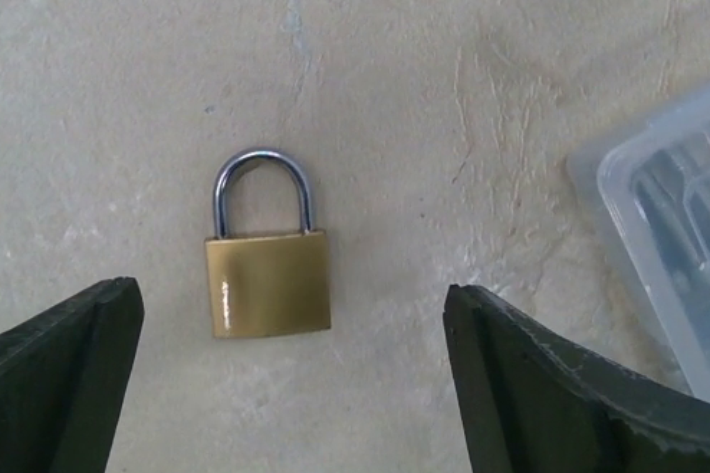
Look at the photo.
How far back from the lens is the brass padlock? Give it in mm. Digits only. 185
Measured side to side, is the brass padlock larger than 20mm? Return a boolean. true
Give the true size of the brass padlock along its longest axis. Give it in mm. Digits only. 57
